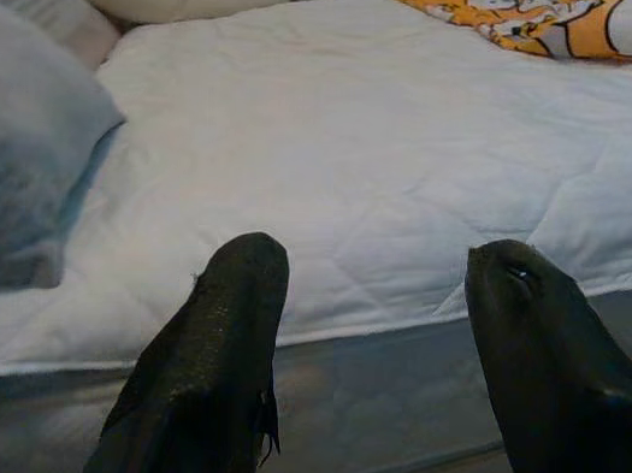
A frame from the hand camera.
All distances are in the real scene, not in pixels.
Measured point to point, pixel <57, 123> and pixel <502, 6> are 35 in apart.
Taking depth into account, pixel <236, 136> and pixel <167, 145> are 3 in apart.
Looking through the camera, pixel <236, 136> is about 25 in away.
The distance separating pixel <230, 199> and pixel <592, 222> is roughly 14 in.
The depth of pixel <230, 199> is 20 in.
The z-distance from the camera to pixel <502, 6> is 39 in.
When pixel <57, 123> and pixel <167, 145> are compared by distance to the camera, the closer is pixel <57, 123>.
